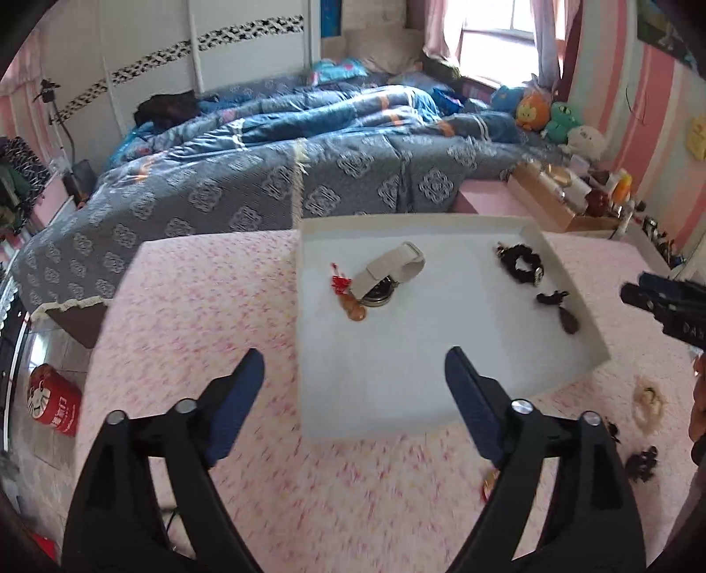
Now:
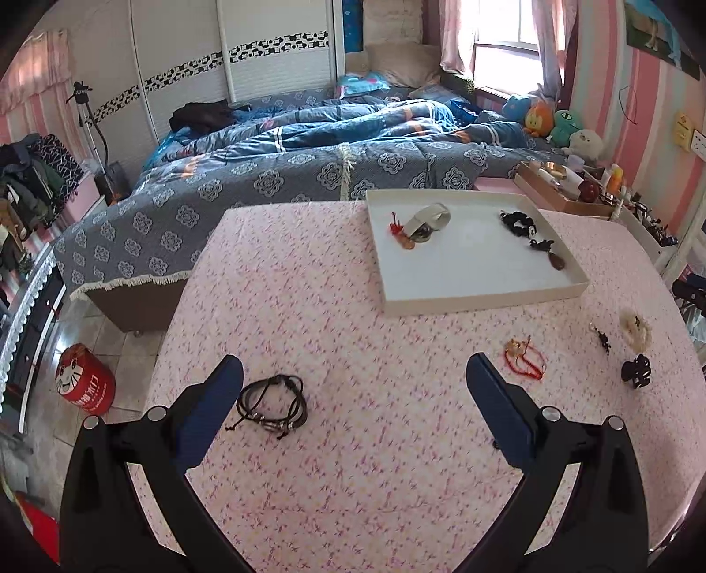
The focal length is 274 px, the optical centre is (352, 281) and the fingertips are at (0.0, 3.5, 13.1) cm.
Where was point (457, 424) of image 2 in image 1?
out of view
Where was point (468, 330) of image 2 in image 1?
[434, 459]
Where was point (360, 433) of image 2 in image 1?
out of view
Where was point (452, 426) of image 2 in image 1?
out of view
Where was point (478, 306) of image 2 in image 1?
[454, 422]
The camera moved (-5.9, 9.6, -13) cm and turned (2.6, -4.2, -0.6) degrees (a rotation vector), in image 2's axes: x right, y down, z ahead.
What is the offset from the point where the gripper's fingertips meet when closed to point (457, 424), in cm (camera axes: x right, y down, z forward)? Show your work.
Same point in image 1: out of view, so can't triangulate
Estimated depth ≈ 22.7 cm
Right of the camera ≈ 10.3 cm
Down from the camera ≈ 14.1 cm
Offset = (right, down, depth) − fingertips = (10.3, 14.1, 22.7) − (0.0, 3.5, 13.1) = (10.3, 10.6, 9.6) cm
Would closing now pinch that exact spot? no
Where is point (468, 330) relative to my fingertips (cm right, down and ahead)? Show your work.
Same point in image 1: (434, 459)
Lens distortion: too large to triangulate
Estimated depth ≈ 29.9 cm
Right of the camera ≈ 13.7 cm
Down from the camera ≈ 5.8 cm
Offset = (right, down, depth) − fingertips = (13.7, 5.8, 29.9) − (0.0, 3.5, 13.1) = (13.7, 2.3, 16.8) cm
Would closing now pinch that exact spot? no
